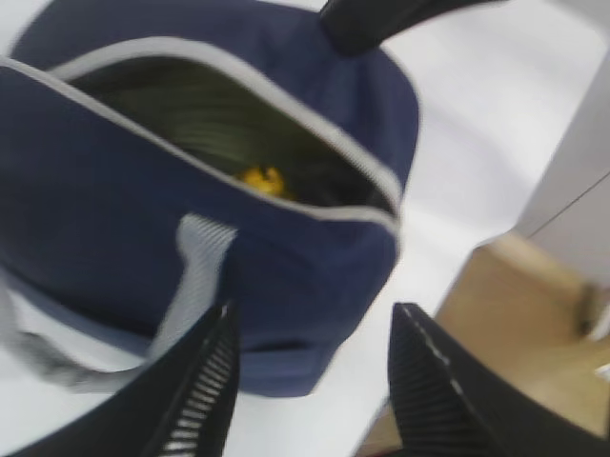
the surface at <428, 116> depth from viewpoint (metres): 0.473
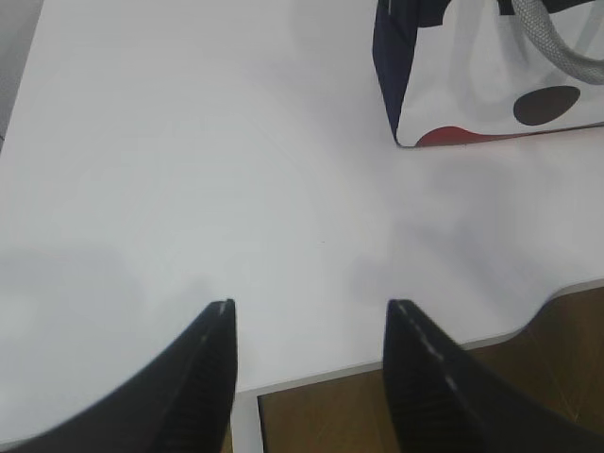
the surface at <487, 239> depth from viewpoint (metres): 0.373
